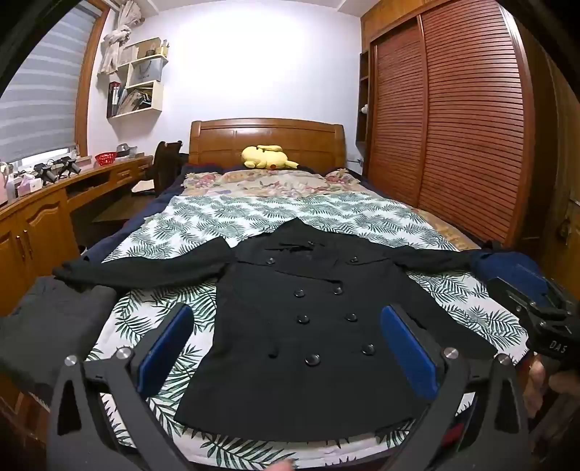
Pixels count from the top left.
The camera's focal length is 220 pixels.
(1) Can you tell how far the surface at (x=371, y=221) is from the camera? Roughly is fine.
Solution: Roughly 879 millimeters from the viewpoint.
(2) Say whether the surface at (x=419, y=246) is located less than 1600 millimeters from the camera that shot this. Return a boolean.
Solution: true
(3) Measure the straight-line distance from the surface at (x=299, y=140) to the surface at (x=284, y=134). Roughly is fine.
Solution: The distance is about 151 millimeters.
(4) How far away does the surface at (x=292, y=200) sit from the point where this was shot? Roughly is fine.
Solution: 1169 millimeters from the camera.
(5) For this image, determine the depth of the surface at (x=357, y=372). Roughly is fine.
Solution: Roughly 267 millimeters.
